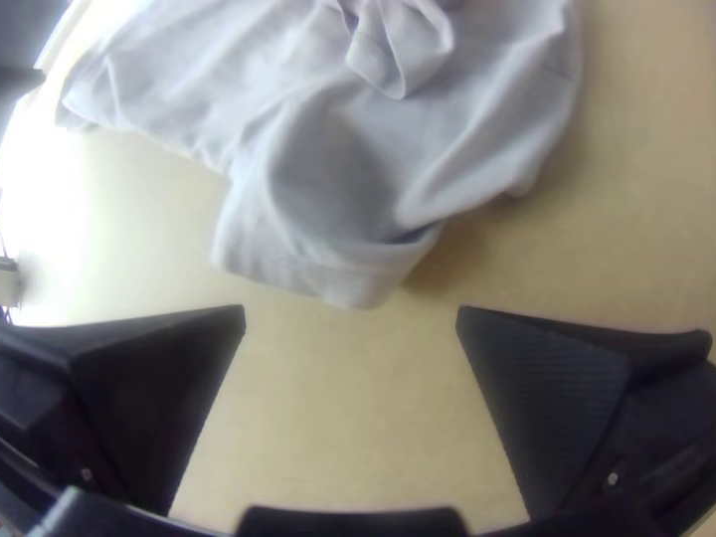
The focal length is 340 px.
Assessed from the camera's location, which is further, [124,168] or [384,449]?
[124,168]

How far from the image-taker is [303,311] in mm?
176

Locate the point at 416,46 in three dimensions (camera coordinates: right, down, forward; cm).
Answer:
(2.9, -10.7, 13.8)

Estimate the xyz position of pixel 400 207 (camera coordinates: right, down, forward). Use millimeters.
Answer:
(19, -27, 152)

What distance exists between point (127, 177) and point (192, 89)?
97 mm

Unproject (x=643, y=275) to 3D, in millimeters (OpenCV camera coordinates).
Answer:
(143, 9, 127)

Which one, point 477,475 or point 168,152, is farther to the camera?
point 168,152

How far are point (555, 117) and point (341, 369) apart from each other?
167mm

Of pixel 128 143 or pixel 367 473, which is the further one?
pixel 128 143

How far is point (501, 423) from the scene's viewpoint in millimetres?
83

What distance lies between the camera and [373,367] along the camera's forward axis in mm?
164

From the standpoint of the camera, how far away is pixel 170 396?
0.219ft

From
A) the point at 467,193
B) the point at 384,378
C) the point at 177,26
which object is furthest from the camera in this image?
the point at 177,26

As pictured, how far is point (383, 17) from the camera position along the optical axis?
141 mm

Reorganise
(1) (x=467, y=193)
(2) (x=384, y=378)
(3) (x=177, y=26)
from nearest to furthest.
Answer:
1. (1) (x=467, y=193)
2. (2) (x=384, y=378)
3. (3) (x=177, y=26)

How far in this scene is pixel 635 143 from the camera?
0.129 metres

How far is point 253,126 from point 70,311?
0.275m

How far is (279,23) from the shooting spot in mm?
186

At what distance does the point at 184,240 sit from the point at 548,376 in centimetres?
21.4

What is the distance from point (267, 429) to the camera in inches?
7.00

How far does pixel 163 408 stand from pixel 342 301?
3.56 inches

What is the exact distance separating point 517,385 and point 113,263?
284mm

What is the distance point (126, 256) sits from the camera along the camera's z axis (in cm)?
22.3
